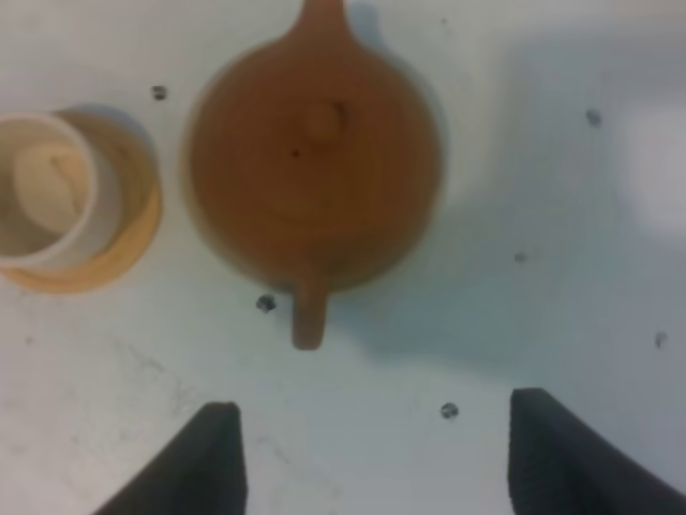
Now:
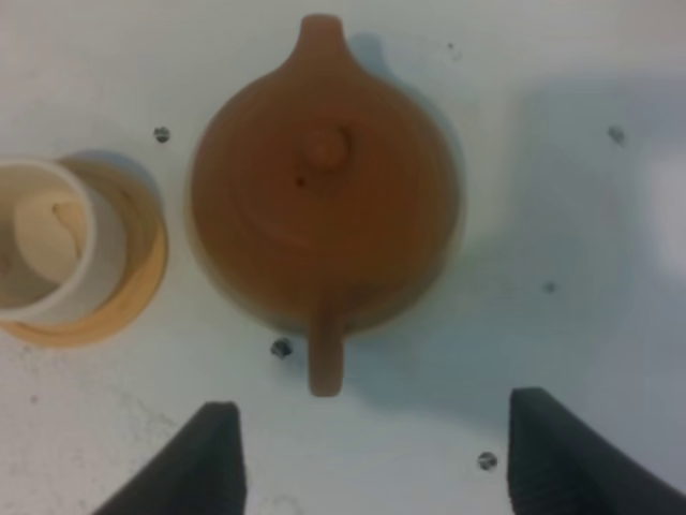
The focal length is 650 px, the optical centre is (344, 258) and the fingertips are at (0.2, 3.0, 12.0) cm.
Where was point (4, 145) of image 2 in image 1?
[4, 94]
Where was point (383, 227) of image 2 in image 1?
[373, 199]
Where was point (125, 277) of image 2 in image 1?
[121, 230]
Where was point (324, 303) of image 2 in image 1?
[313, 266]
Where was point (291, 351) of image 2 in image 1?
[274, 306]
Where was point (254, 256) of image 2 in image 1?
[250, 221]
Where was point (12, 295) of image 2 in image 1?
[11, 242]
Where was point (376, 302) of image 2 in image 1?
[363, 265]
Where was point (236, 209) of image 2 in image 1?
[236, 176]
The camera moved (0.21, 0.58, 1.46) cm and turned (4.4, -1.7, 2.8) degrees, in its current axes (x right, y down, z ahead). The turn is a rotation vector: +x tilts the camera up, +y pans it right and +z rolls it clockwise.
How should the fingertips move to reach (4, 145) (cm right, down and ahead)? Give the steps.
In image 1: (4, 94)
Lens distortion: small
Without the rotation = (4, 94) rotated by (-4.4, 1.7, -2.8) degrees = (27, 164)
Shift in x = 27 - 4 = 23 px
Pixels from centre = 27 - 344 = -317 px
Depth = (focal length * move right - pixels from centre * move ahead) / shift = (650 * 0.21 - (-317) * 1.46) / 23 = (136.5 - (-462.82)) / 23 = 599.32 / 23 = 26.1 cm
Right of the camera ~ -13.5 cm
Down from the camera ~ -4.5 cm
Offset = (right, down, depth) - fingertips = (-13.5, -4.5, 26.1) - (0.2, 3.0, 12.0) = (-13.7, -7.5, 14.1) cm
Between the fingers? no
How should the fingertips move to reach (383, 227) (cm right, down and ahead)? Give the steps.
In image 1: (373, 199)
Lens distortion: small
Without the rotation = (373, 199) rotated by (-4.4, 1.7, -2.8) degrees = (391, 247)
Shift in y = 247 - 227 = 20 px
Pixels from centre = 247 - 258 = -11 px
Depth = (focal length * move down - pixels from centre * move ahead) / shift = (650 * 0.58 - (-11) * 1.46) / 20 = (377 - (-16.06)) / 20 = 393.06 / 20 = 19.7 cm
Right of the camera = (x - centre x) * depth / focal length = (383 - 344) * 19.7 / 650 = 1.2 cm
Down from the camera = (y - centre y) * depth / focal length = (227 - 258) * 19.7 / 650 = -0.9 cm
Offset = (right, down, depth) - fingertips = (1.2, -0.9, 19.7) - (0.2, 3.0, 12.0) = (1.0, -3.9, 7.7) cm
Between the fingers? no
